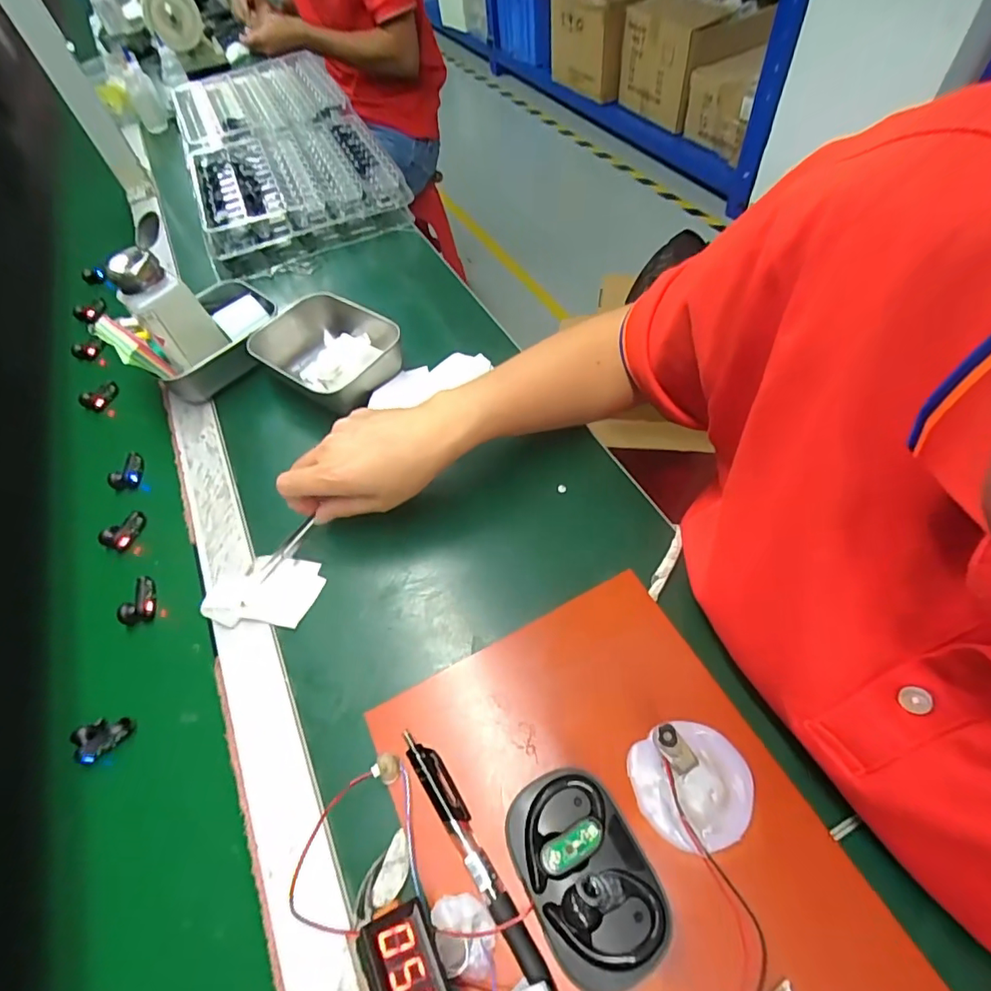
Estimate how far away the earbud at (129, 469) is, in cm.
47.7
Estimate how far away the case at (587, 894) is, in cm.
26.1
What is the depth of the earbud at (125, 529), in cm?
44.1
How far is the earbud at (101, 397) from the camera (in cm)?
53.5
